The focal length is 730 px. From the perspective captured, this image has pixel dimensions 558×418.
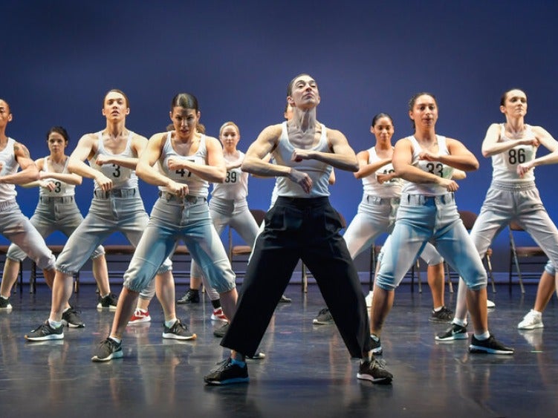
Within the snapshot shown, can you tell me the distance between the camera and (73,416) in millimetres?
3056

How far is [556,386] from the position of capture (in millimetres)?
3643

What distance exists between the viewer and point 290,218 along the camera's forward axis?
12.1ft

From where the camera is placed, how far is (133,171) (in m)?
5.53

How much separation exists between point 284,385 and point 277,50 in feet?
23.8

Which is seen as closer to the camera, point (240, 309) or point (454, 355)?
point (240, 309)

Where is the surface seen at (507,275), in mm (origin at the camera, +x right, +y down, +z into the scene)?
(3296, 956, 10545)

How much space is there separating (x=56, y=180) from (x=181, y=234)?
3178mm

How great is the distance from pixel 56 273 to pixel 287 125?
90.1 inches

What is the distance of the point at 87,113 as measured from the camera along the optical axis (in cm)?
1028

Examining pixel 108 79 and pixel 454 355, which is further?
pixel 108 79

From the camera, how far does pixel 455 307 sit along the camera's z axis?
295 inches

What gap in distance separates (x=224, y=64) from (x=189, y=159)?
6.05 meters

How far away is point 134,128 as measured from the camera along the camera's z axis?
10.3 meters

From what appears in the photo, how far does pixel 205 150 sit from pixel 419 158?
4.37 ft

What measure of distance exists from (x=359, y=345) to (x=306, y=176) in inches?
36.6

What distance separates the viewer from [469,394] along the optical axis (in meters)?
3.47

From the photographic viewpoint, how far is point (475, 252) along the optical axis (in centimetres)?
445

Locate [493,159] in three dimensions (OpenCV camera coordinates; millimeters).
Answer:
(1647, -382, 5597)

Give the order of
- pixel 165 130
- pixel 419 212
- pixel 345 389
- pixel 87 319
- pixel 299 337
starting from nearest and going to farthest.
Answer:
pixel 345 389
pixel 419 212
pixel 299 337
pixel 87 319
pixel 165 130

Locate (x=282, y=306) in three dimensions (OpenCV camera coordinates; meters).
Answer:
(0.04, 1.01, 7.63)

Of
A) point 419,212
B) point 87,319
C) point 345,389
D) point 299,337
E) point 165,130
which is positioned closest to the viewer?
point 345,389

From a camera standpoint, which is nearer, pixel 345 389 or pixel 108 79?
pixel 345 389
